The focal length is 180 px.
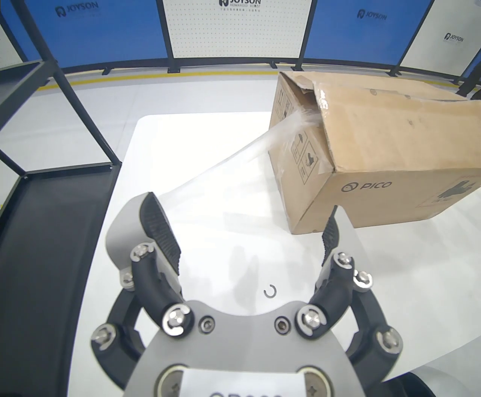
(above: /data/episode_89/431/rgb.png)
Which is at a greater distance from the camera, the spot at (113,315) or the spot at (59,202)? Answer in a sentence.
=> The more distant is the spot at (59,202).
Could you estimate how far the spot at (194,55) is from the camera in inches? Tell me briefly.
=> Approximately 73.1 inches.
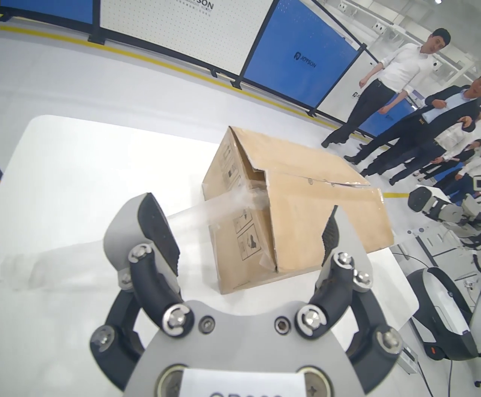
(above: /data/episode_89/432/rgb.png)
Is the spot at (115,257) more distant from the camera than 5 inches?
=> No
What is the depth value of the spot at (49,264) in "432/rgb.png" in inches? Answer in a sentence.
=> I'd say 8.8 inches.
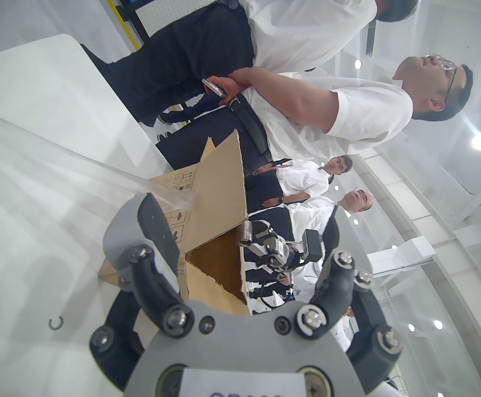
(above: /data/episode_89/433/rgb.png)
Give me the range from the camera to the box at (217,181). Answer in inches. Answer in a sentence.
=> It's 11.9 inches away.
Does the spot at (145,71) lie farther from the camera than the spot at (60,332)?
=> Yes
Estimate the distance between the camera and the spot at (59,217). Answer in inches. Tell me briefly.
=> Around 9.9 inches.
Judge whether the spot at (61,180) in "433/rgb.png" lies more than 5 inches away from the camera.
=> Yes
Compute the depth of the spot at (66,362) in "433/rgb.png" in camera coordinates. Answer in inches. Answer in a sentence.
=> That's 8.1 inches.
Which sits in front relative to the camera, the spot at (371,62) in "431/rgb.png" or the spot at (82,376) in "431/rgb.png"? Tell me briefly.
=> The spot at (82,376) in "431/rgb.png", I think.
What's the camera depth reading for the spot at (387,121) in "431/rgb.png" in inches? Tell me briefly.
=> Around 8.0 inches.
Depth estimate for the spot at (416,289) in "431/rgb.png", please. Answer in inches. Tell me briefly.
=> Approximately 10.5 inches.
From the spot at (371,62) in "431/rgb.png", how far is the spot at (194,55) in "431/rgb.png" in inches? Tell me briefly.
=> Close to 87.3 inches.
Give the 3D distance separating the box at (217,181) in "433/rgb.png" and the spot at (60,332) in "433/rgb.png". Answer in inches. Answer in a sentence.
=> That's roughly 11.8 inches.
